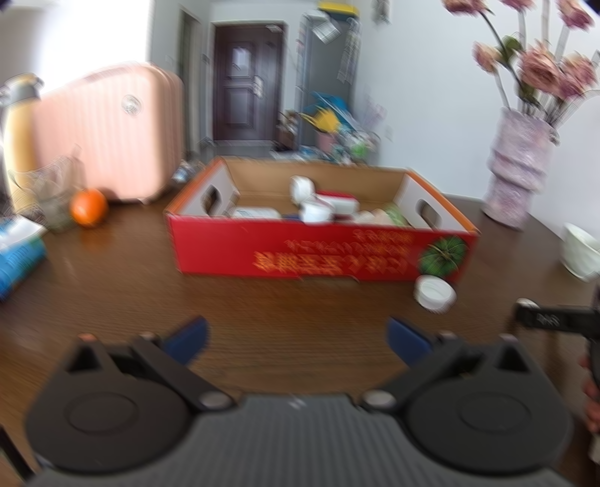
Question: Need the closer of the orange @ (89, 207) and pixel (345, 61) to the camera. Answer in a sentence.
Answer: Between the orange @ (89, 207) and pixel (345, 61), the one closer to the camera is the orange @ (89, 207).

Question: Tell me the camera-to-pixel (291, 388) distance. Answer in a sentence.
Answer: Pixel (291, 388) has a depth from the camera of 0.6 feet.

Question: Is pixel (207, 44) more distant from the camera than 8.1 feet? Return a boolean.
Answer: true

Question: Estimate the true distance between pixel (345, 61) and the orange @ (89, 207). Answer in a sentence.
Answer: Measured in 3D, the distance from pixel (345, 61) to the orange @ (89, 207) is 9.4 feet.

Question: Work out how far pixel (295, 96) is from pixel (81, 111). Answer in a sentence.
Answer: Measured in 3D, the distance from pixel (295, 96) to pixel (81, 111) is 14.2 feet.

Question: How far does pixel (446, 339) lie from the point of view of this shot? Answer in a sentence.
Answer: The estimated depth of pixel (446, 339) from the camera is 0.3 feet.

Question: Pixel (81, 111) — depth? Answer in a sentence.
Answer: Measured from the camera, pixel (81, 111) is 1.0 feet away.

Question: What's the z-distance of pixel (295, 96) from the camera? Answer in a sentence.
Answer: Relative to the camera, pixel (295, 96) sits at a depth of 13.2 feet.

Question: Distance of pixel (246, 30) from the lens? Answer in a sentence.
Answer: The estimated depth of pixel (246, 30) from the camera is 11.0 feet.

